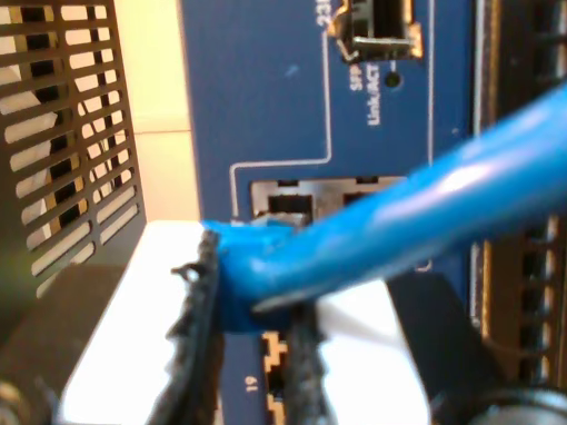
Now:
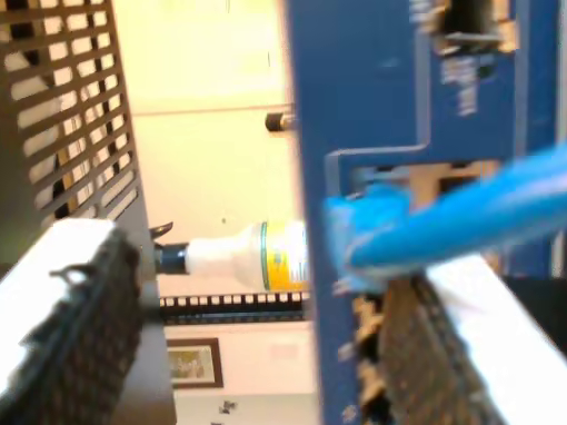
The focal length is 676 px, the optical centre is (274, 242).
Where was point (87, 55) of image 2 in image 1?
[88, 69]
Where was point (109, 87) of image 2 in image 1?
[112, 102]
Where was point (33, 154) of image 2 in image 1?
[21, 168]
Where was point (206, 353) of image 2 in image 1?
hidden
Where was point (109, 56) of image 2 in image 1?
[112, 71]
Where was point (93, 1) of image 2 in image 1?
[98, 16]
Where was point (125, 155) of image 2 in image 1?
[126, 170]
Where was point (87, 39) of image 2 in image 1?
[89, 54]
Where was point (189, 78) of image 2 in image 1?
hidden
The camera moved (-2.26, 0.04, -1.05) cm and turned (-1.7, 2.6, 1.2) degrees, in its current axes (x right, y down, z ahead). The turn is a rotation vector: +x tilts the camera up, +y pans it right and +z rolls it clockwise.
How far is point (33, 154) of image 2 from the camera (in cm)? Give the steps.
Same point in image 1: (21, 168)
Lens distortion: small
With the camera's turn undone = (21, 168) rotated by (1.7, -2.6, -1.2) degrees = (-17, 152)
Disparity in x = -17 − 33 = -50 px
Pixels from centre = -17 − 274 = -291 px
Depth = (focal length × move right − pixels from centre × move ahead) ÷ disparity = (676 × (-2.26) − (-291) × (-1.05)) ÷ (-50) = (-1527.76 − 305.55) ÷ (-50) = -1833.31 ÷ (-50) = 36.7 cm
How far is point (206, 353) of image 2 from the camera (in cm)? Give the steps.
Same point in image 1: hidden, so can't triangulate
Depth ≈ 257.2 cm
